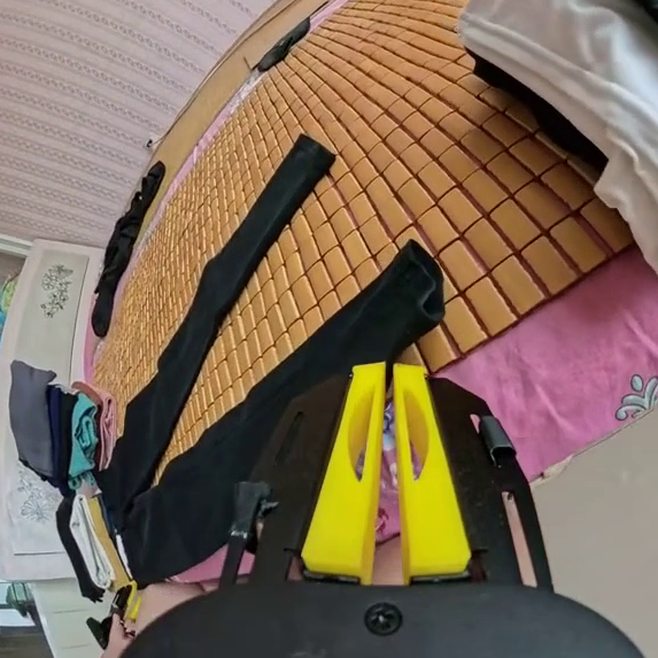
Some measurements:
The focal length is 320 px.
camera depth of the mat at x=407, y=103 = 31 centimeters
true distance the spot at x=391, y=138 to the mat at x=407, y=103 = 5 centimeters
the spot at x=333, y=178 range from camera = 36 centimeters
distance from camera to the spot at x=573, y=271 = 17 centimeters
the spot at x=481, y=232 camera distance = 22 centimeters
